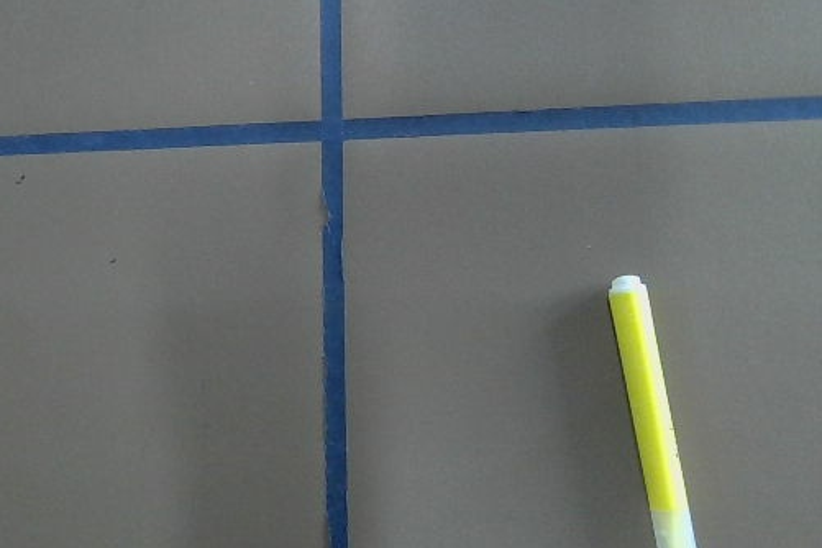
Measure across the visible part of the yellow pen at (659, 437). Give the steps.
Actual span ≈ 1.7 cm
Opposite edges: (635, 442), (675, 434)
Span in the image = √((675 − 635)² + (442 − 434)²) = 41 px
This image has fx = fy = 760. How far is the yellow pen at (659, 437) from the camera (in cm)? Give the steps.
Distance = focal length × actual span ÷ span in the image = 760 × 1.7 ÷ 41 = 31.5 cm
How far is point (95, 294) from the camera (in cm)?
37.6
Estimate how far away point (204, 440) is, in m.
0.361
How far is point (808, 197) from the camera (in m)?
0.332
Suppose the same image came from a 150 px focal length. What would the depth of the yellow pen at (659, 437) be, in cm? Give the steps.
Distance = focal length × actual span ÷ span in the image = 150 × 1.7 ÷ 41 = 6.2 cm
